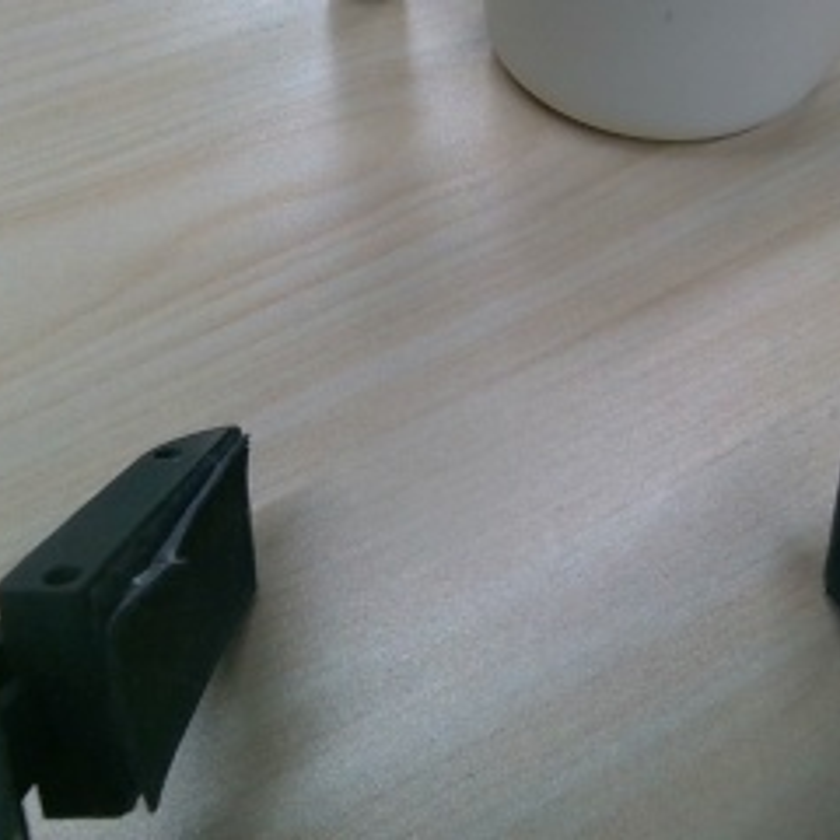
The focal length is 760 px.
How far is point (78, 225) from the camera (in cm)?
13.4
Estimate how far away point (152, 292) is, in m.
0.127
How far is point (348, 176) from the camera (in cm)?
14.0
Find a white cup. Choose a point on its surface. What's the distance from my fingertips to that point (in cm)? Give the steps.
Where the fingertips would meet: at (534, 463), depth: about 11.2 cm
White cup: at (659, 68), depth: about 13.0 cm
Forward = object depth - fingertip depth = 13.0 - 11.2 = 1.8 cm
Right of the fingertips: about 2.3 cm
Down from the fingertips: about -6.7 cm
Straight-line distance = sqrt(forward^2 + right^2 + down^2) = sqrt(1.8^2 + 2.3^2 + (-6.7)^2) = 7.3 cm
